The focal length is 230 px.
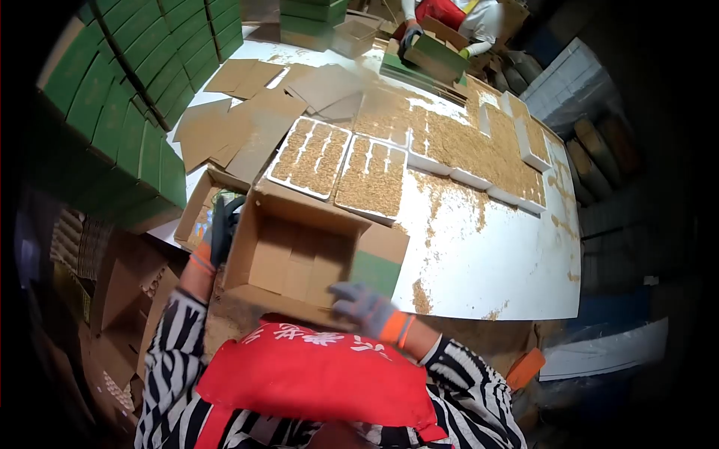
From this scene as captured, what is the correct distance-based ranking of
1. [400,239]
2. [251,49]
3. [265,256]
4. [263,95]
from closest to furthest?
[265,256]
[400,239]
[263,95]
[251,49]

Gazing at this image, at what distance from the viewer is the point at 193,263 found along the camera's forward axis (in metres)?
0.311

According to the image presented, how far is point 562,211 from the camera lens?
95.8 cm

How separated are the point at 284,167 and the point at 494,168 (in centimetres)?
75.1

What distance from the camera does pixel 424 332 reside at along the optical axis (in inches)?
14.08

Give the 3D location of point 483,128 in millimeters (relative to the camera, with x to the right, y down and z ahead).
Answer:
(569, -417, 902)

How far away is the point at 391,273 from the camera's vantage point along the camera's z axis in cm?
59.6

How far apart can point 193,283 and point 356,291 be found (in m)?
0.292

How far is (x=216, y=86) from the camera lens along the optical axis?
71.1 cm

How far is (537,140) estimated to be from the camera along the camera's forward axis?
31.87 inches

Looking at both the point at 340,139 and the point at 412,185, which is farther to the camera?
the point at 412,185

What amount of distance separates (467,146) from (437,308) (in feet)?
1.919

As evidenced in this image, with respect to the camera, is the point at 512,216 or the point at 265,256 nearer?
the point at 265,256

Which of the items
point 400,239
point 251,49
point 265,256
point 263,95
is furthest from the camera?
point 251,49

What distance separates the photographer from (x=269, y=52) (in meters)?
0.825

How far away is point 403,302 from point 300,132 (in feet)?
1.959

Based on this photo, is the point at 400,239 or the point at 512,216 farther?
the point at 512,216

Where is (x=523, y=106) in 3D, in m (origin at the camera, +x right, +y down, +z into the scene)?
(1.012, -0.693, 1.031)

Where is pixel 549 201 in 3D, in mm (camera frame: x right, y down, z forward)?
(1038, -92, 947)

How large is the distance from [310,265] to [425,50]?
95.1cm

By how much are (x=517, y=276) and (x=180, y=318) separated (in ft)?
3.501

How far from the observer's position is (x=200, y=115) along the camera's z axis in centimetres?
66.2

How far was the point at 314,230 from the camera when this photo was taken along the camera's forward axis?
1.787 ft
